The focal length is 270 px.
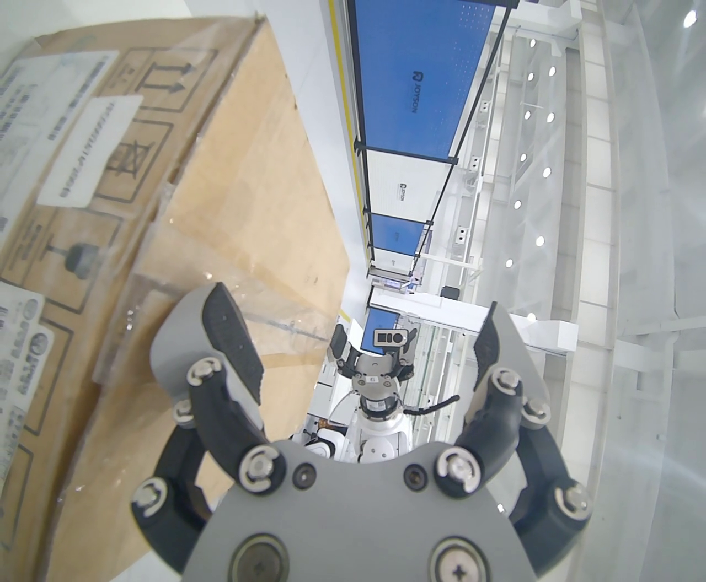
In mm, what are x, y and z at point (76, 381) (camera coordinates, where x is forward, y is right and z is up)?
(70, -82, -26)

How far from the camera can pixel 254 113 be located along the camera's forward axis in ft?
0.36

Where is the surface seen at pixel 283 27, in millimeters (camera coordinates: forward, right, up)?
(1286, -400, 1369)

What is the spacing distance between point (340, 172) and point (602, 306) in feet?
14.58

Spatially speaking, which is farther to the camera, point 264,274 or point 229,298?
point 264,274

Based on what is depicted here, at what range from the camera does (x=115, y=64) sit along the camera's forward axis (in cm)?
10.0

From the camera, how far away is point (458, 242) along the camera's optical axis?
19.962ft

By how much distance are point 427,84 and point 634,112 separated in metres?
4.29

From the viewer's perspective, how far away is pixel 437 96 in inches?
85.33

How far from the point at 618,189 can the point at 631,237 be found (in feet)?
2.88

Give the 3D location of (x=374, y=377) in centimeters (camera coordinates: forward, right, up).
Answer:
(38.6, 2.1, -12.7)

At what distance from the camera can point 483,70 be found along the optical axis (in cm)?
191.0

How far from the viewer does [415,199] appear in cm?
358.9

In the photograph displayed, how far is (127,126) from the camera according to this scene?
9.1cm

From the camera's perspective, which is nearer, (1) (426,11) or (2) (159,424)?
(2) (159,424)

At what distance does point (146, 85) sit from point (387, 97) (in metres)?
2.79

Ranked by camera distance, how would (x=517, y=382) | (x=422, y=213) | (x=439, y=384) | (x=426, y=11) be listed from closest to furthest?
(x=517, y=382) → (x=426, y=11) → (x=422, y=213) → (x=439, y=384)

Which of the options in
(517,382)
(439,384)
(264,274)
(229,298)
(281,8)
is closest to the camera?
(517,382)

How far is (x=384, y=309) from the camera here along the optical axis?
7.17 m

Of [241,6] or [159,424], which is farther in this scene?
[241,6]

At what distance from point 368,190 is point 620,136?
171.24 inches

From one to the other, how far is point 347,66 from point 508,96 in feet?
18.64

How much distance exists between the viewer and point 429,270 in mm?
6384
